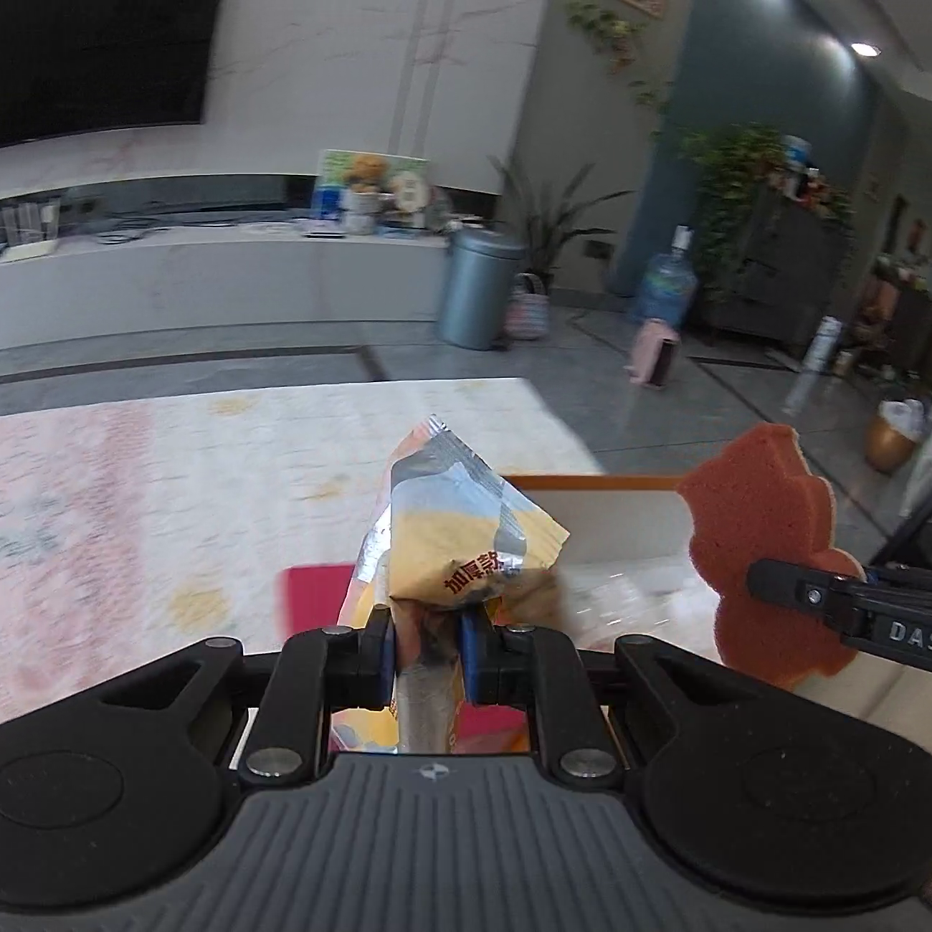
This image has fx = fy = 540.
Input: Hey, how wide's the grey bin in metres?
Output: Approximately 0.2 metres.
